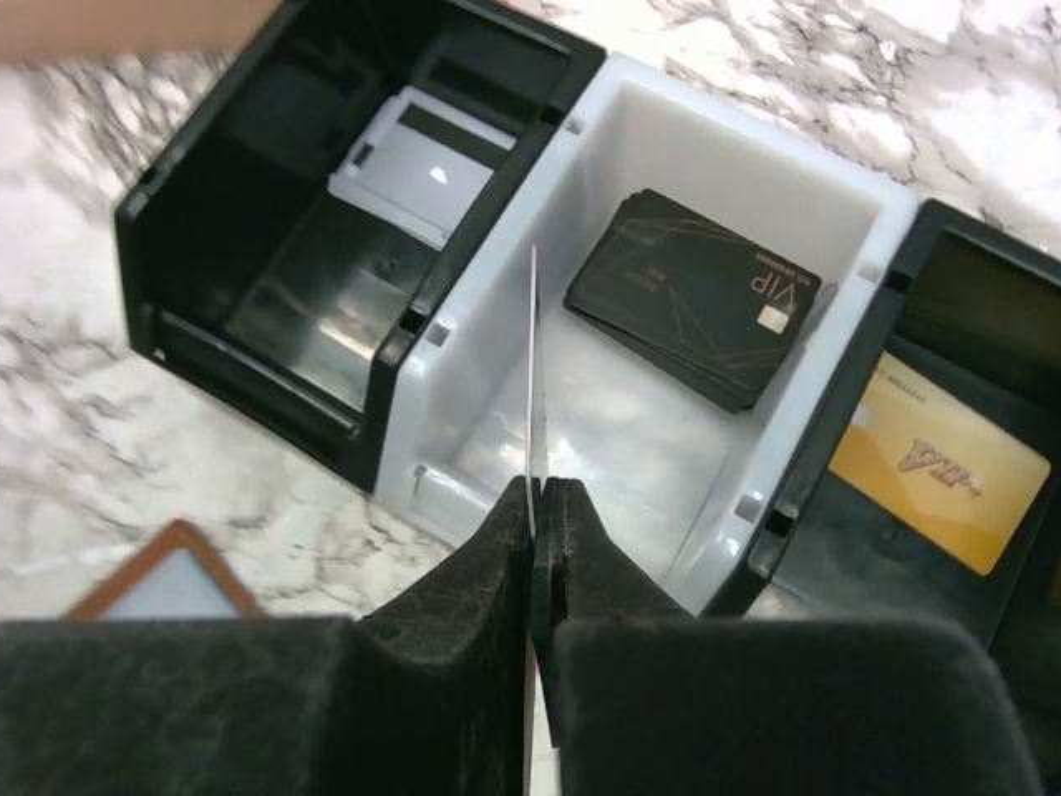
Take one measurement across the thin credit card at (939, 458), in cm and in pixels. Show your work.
Real size ≈ 5.4 cm
Opposite edges: (900, 517), (972, 410)
Size in pixels = √((972 - 900)² + (517 - 410)²) = 129 px
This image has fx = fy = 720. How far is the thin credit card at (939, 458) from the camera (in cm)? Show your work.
Distance from the camera = focal length × real size / size in pixels = 720 × 5.4 / 129 = 30.1 cm
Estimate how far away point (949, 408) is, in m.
0.292
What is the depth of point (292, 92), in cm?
28.2
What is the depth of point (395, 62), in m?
0.323
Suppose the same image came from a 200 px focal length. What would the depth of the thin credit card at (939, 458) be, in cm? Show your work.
Distance from the camera = focal length × real size / size in pixels = 200 × 5.4 / 129 = 8.4 cm
